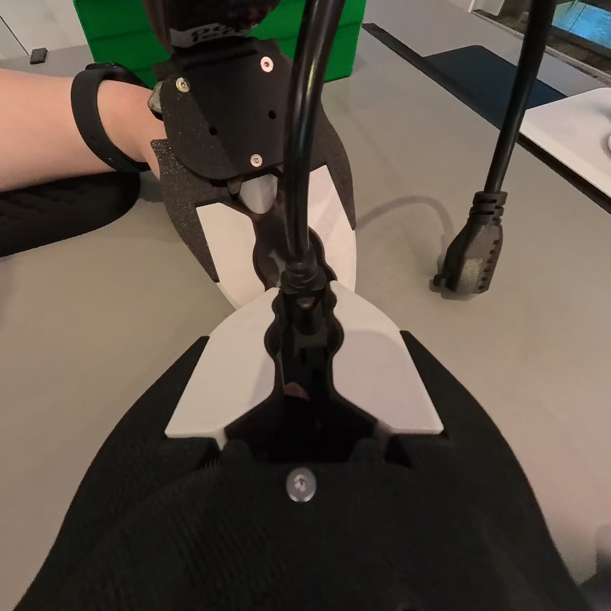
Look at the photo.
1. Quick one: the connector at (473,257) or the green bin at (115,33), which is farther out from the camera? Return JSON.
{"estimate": "green bin"}
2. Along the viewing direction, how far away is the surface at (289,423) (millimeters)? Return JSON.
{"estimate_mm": 152}
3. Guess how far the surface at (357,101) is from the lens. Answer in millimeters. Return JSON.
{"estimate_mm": 312}
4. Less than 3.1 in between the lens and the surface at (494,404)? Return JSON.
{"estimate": false}
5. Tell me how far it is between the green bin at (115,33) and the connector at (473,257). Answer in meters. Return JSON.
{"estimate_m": 0.350}
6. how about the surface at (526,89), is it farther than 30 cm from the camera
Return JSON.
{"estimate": false}
